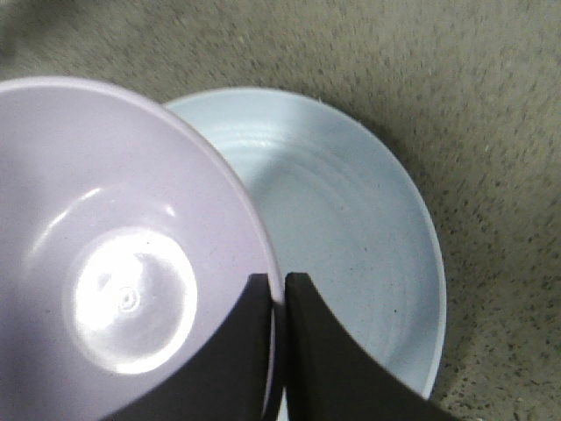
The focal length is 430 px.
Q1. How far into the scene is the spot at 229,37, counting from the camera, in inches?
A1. 12.4 inches

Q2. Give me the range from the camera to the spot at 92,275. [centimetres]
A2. 16.7 centimetres

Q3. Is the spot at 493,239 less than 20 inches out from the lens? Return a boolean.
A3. true

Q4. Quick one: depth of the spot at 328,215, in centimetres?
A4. 23.6 centimetres

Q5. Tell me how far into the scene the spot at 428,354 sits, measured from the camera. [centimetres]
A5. 19.2 centimetres

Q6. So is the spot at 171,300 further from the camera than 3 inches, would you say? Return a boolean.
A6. true

